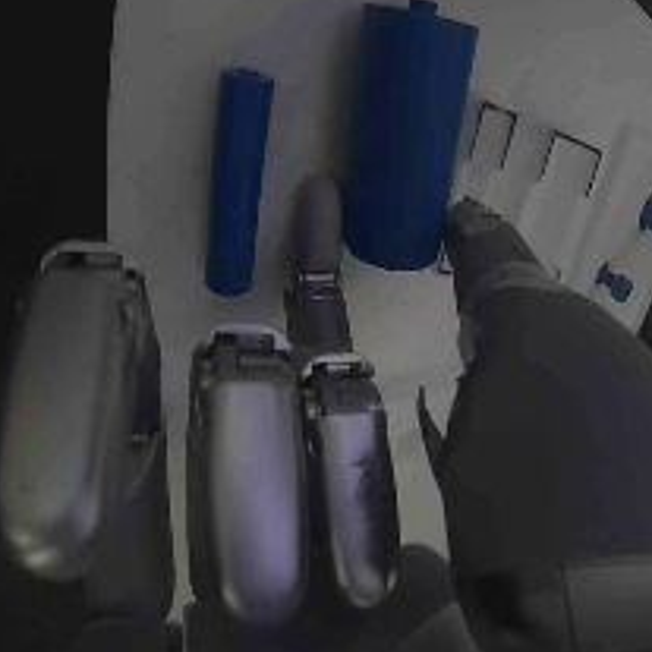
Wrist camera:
### Find the distance between the thick blue cylinder seen at (x=404, y=130) and the camera.
10.5 cm

### The thin blue cylinder seen at (x=244, y=174) — depth?
11.0 cm

### If I'm looking through this camera, how far away is the spot at pixel (x=455, y=111)?
10.5 cm

